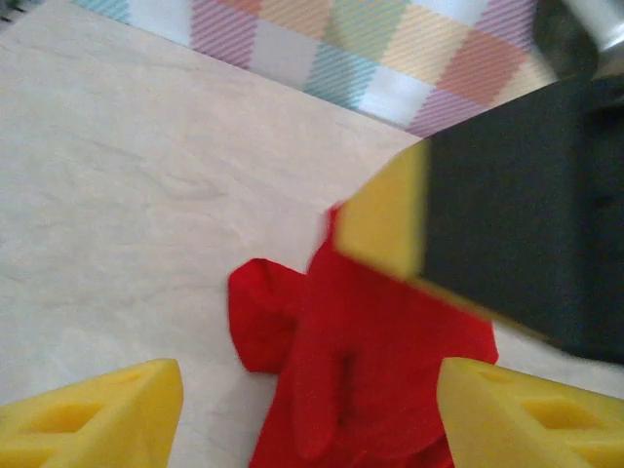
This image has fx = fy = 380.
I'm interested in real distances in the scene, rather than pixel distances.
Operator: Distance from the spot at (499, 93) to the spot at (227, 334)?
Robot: Approximately 49.1 cm.
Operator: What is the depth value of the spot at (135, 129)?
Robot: It's about 43.8 cm away.
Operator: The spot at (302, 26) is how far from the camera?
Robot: Roughly 50.5 cm from the viewpoint.
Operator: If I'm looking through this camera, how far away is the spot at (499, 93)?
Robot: Around 53.8 cm.
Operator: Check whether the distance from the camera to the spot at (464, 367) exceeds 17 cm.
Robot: no
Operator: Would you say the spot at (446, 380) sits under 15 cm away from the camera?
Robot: yes
